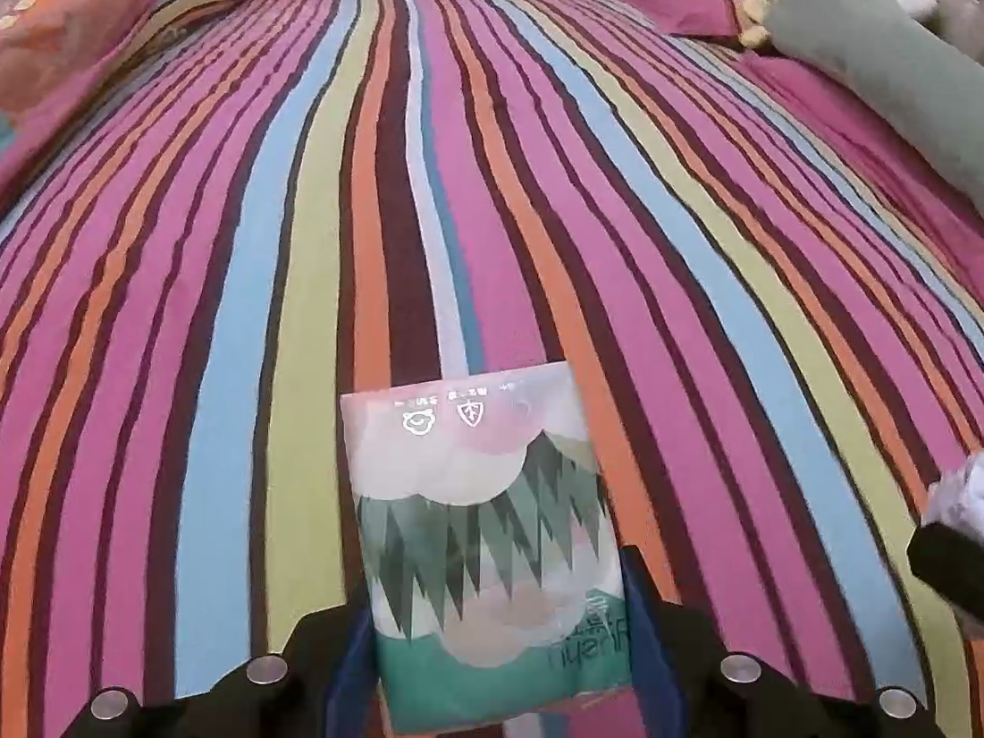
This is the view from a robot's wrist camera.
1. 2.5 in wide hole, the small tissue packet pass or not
Yes.
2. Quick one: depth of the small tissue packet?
3.7 in.
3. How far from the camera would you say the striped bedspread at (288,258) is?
11.4 in.
